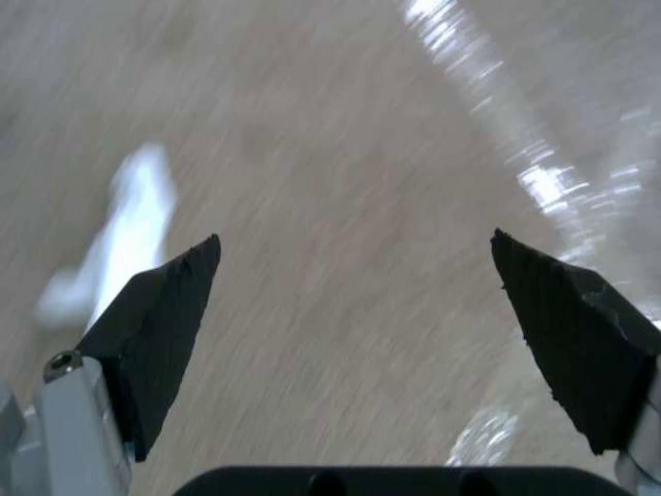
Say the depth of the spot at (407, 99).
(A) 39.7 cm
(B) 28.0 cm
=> (B) 28.0 cm
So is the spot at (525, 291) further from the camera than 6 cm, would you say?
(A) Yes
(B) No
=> (A) Yes
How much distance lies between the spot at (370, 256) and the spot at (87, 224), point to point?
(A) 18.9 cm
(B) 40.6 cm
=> (A) 18.9 cm
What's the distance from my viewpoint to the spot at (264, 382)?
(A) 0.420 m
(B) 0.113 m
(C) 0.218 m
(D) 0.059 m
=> (C) 0.218 m
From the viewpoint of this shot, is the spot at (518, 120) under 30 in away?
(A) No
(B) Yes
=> (B) Yes
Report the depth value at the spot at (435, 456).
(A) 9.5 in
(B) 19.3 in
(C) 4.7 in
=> (A) 9.5 in
